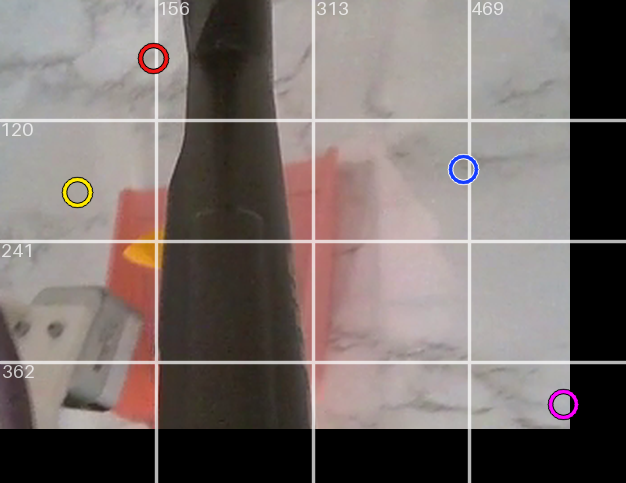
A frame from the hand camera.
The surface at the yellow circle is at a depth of 43 cm.
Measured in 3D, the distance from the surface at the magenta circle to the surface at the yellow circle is 30 cm.
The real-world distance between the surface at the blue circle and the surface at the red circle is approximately 20 cm.
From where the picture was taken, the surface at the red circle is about 41 cm away.
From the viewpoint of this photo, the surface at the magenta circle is 26 cm away.
